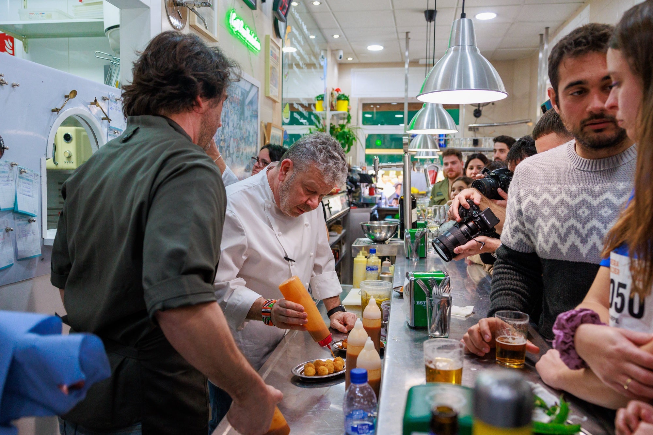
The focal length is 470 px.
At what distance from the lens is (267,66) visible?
17.2 ft

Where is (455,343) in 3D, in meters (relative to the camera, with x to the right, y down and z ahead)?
(0.31, 0.30, 1.11)

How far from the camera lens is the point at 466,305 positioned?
1.92 metres

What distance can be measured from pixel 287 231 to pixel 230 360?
1.18 meters

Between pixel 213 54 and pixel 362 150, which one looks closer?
pixel 213 54

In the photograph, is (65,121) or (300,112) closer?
(65,121)

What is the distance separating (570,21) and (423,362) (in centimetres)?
761

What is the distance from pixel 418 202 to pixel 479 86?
4870 millimetres

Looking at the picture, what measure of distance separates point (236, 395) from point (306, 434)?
0.31 m

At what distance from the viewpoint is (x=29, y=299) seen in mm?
2139

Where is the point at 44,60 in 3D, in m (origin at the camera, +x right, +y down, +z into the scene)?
(-2.27, -1.26, 3.77)

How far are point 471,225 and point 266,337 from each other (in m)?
1.02

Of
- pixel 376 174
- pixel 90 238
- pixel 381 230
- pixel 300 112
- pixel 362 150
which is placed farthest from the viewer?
pixel 362 150

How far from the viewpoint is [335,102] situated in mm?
8906

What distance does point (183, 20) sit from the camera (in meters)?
3.29

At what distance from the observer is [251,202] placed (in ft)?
6.93

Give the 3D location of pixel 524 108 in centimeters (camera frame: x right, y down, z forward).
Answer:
(404, -222, 956)

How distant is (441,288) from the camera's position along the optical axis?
5.08ft

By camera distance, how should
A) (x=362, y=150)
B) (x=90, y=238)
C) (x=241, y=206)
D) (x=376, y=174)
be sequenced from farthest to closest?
(x=362, y=150), (x=376, y=174), (x=241, y=206), (x=90, y=238)

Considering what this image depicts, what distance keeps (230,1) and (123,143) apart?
10.9 feet

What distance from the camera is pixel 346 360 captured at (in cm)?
139

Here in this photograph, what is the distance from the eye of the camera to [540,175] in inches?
60.3

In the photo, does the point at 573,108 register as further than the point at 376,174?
No
